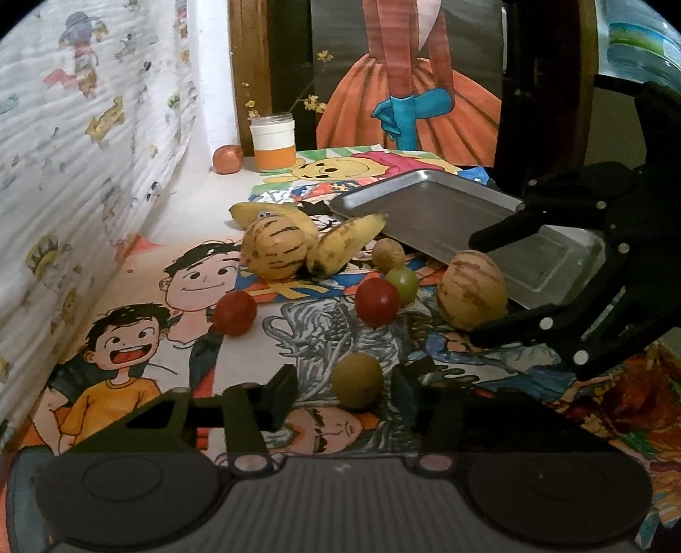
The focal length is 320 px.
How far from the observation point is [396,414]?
15.2cm

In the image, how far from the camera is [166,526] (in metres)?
0.036

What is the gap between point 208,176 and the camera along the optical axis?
21.65 inches

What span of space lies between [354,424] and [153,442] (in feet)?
0.354

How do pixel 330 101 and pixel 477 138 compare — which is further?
pixel 477 138

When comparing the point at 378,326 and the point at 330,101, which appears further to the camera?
the point at 330,101

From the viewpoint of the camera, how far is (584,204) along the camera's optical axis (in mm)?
150

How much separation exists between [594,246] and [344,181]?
0.353 meters

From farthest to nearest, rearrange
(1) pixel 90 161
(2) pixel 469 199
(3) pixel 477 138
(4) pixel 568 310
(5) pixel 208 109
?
(3) pixel 477 138 → (5) pixel 208 109 → (2) pixel 469 199 → (1) pixel 90 161 → (4) pixel 568 310

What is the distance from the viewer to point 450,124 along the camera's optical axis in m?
0.830

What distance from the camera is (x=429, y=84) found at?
0.745 meters

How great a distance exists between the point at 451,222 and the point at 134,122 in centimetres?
37.1

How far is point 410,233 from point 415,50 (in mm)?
735

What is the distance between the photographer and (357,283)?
0.830 feet

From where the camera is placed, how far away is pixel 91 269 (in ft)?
0.630

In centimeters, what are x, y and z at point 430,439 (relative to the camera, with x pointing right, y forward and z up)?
(2.1, 6.8, -3.4)

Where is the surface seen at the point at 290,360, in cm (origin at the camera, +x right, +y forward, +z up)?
(-3.1, 18.2, -3.9)

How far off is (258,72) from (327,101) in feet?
0.948

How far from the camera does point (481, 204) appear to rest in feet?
1.223

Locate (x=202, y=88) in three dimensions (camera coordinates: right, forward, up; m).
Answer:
(-0.292, 0.504, 0.430)

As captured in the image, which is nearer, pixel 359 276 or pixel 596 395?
pixel 596 395

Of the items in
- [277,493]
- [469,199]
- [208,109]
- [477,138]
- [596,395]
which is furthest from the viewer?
[477,138]
